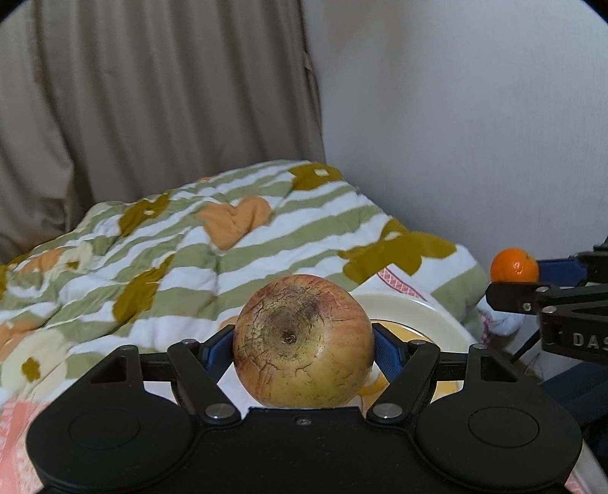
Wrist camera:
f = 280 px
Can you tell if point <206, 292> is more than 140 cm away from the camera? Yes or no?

no

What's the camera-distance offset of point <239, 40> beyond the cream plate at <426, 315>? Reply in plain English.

63.4 cm, approximately.

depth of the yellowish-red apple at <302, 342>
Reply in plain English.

I'd estimate 11.3 cm.

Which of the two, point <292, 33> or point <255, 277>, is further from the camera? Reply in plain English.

The farther one is point <292, 33>.

